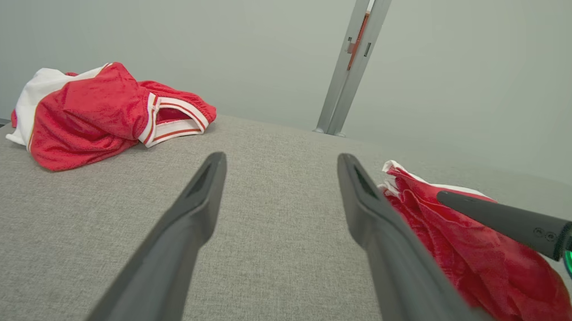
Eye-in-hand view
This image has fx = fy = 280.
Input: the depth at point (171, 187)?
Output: About 28.2 centimeters
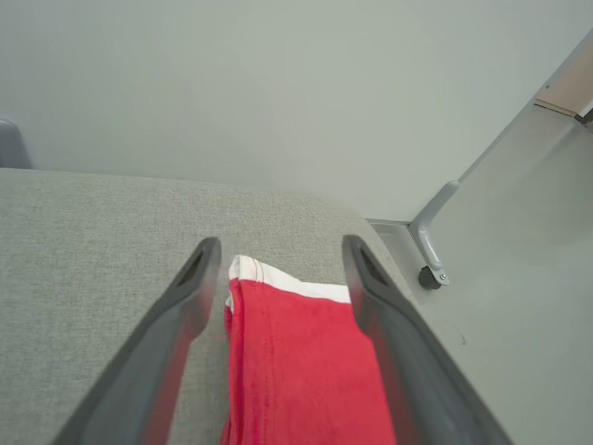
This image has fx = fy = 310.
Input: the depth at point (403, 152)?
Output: About 73.6 centimeters
